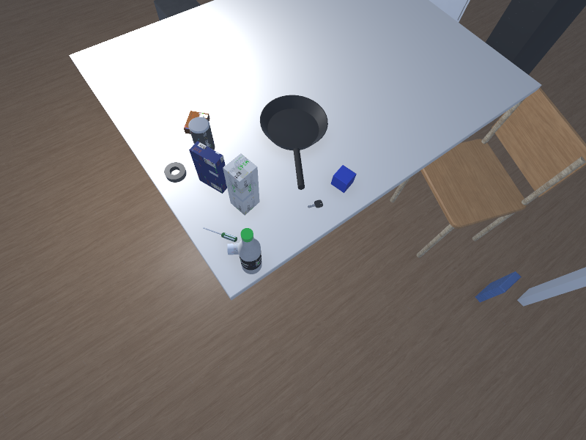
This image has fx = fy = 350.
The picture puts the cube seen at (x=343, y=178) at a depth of 1116 mm.
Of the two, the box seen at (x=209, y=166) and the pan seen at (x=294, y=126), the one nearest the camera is the box.
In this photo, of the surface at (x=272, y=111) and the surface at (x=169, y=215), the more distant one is the surface at (x=169, y=215).
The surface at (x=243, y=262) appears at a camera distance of 934 mm.
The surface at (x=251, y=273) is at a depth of 1015 mm.
